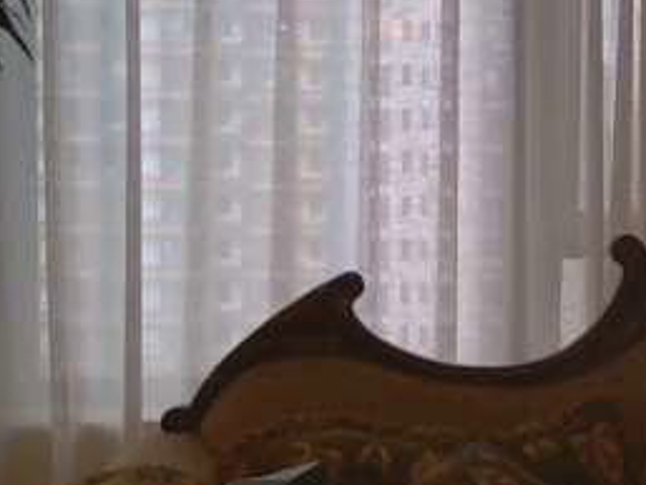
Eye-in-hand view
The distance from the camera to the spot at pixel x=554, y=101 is 2.46 meters.
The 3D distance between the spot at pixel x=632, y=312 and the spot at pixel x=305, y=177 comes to 0.93 meters.
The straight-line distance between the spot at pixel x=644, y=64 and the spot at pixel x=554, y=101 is 0.26 meters.
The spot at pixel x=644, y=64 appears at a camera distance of 2.47 meters.
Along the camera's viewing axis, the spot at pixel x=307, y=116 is 2.49 meters out.
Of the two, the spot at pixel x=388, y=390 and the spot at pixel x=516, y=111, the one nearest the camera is the spot at pixel x=388, y=390.
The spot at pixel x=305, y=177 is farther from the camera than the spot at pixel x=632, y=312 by 0.60 meters.
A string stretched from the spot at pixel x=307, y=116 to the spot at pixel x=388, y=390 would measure 0.87 meters.
